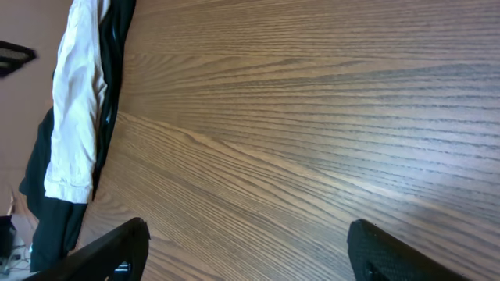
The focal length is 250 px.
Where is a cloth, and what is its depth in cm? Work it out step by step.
Position in the image: (79, 84)
Opposite edges: (52, 96), (101, 103)
Apparent span = sqrt((101 - 52)**2 + (103 - 96)**2) = 49 px
Physical span ~ 10.1 cm
Depth = focal length * physical span / apparent span = 250 * 10.1 / 49 = 51.5 cm
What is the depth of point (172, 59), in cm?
44.3
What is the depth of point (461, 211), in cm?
19.7
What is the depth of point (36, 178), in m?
0.67
